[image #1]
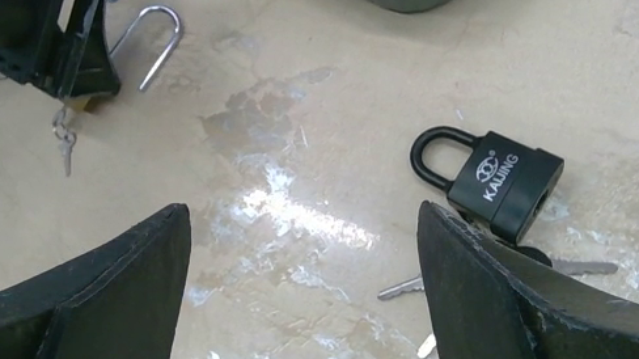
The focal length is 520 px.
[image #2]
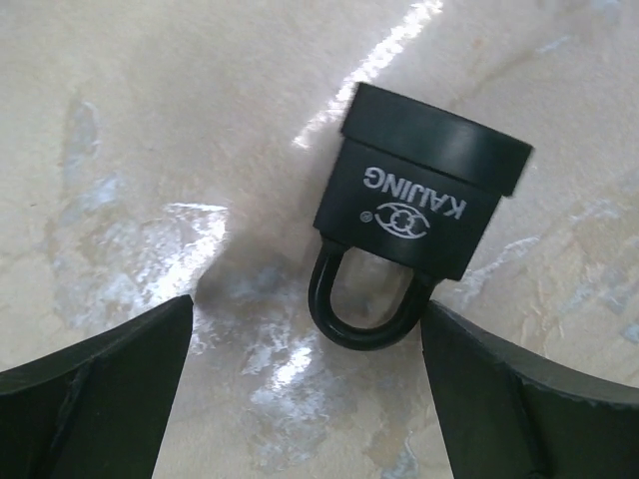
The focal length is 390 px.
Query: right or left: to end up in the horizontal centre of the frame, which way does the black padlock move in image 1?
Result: left
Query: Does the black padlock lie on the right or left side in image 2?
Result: right
